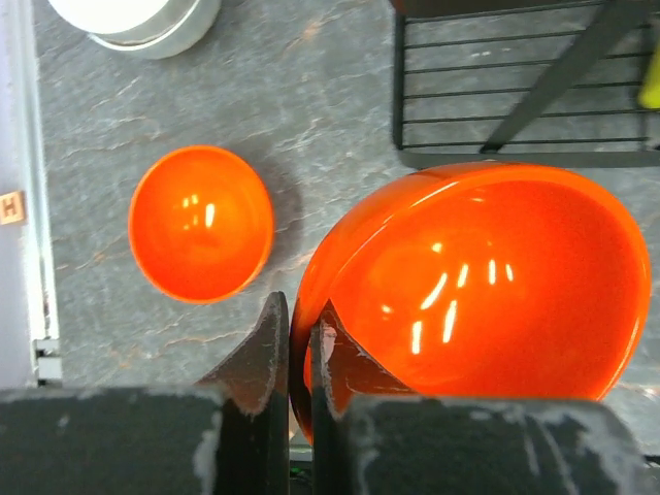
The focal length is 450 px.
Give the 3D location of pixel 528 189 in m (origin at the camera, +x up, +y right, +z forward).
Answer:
(0.018, 0.061, 0.140)

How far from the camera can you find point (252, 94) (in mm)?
363

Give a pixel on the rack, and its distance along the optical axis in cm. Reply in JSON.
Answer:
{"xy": [525, 102], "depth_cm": 17.1}

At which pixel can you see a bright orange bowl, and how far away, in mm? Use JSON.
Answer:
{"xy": [482, 284], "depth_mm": 172}

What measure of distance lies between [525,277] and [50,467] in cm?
16.5

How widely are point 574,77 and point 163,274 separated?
28.3 cm

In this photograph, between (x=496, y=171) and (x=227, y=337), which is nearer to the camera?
(x=496, y=171)

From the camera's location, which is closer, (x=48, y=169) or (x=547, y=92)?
(x=547, y=92)

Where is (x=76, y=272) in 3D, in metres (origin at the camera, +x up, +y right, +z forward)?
(-0.023, -0.235, 0.400)

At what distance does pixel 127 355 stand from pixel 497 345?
33.5cm

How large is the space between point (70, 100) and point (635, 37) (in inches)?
17.88

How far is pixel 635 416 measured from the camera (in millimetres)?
313

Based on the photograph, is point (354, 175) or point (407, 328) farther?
point (354, 175)

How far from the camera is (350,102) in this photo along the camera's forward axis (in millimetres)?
347

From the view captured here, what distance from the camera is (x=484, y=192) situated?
5.95 inches

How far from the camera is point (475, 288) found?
173mm

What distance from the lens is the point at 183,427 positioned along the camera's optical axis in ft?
0.103

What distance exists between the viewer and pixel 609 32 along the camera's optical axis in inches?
4.51

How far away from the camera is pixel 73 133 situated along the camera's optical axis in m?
0.397
